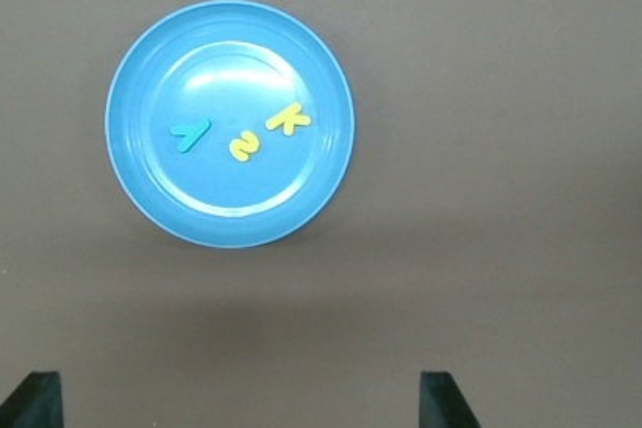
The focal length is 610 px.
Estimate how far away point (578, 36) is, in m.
0.50
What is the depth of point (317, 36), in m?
0.50
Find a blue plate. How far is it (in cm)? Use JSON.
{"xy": [230, 105], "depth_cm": 49.6}
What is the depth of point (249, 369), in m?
0.52
